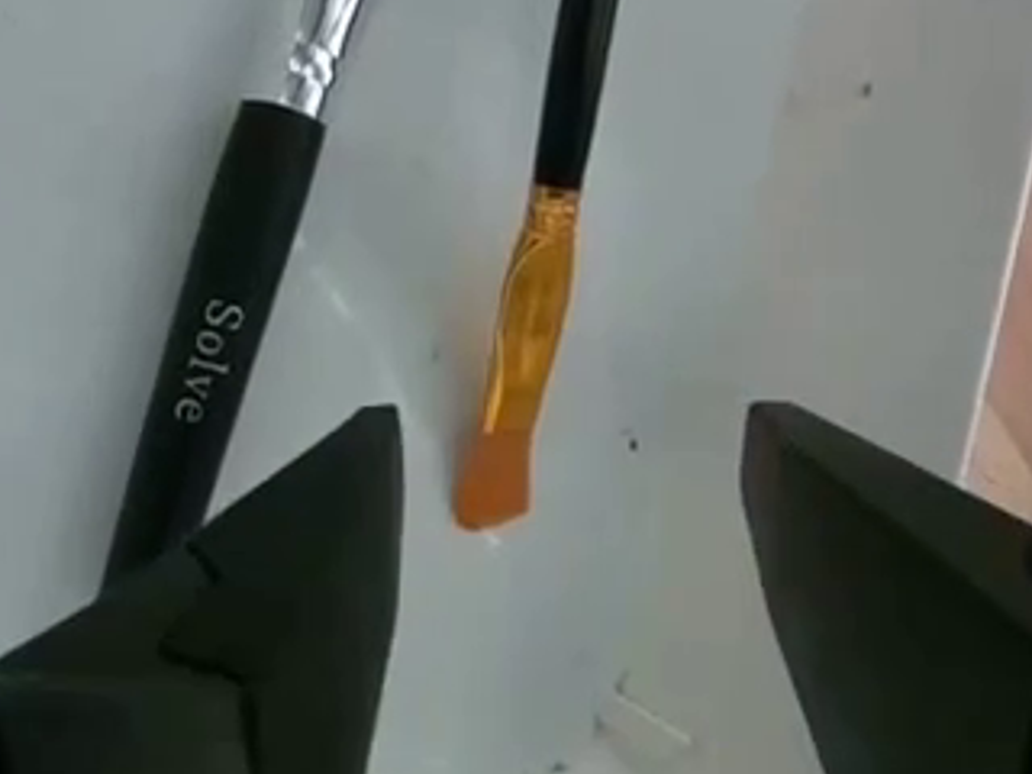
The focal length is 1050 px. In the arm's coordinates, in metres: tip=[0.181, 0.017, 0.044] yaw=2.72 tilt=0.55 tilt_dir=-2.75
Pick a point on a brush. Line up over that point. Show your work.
Brush: at (491, 498)
Spot straight below the gripper: (424, 413)
Error right in the image ≈ 0.010 m
Error up in the image ≈ -0.013 m
Image right, in the arm's axes = (cos(yaw), sin(yaw)) = (cos(2.72), sin(2.72)) = (-0.912, 0.409)
Image up, in the arm's axes = (-sin(yaw), cos(yaw)) = (-0.409, -0.912)
Move = error right × image right + error up × image up = 0.010 × (-0.912, 0.409) + (-0.013) × (-0.409, -0.912) = (-0.004, 0.016) m
Target = tip + move = (0.181, 0.017) + (-0.004, 0.016) = (0.177, 0.033) m
Distance to move = √((-0.004)² + 0.016²) = 0.016 m
Lined up already (within 0.02 m)? 0.016 < 0.02, so yes
